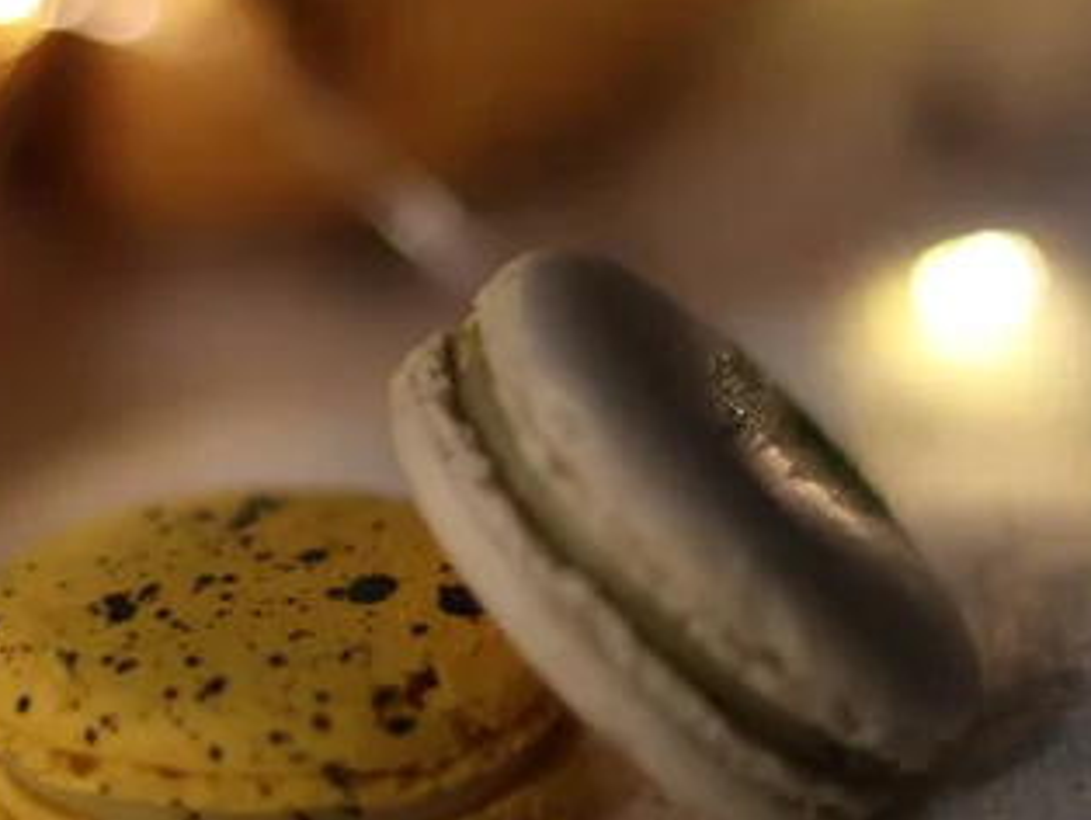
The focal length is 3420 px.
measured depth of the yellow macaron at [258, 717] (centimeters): 24.4
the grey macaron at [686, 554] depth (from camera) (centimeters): 23.9
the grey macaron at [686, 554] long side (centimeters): 4.5
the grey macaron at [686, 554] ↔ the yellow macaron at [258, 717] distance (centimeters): 3.3
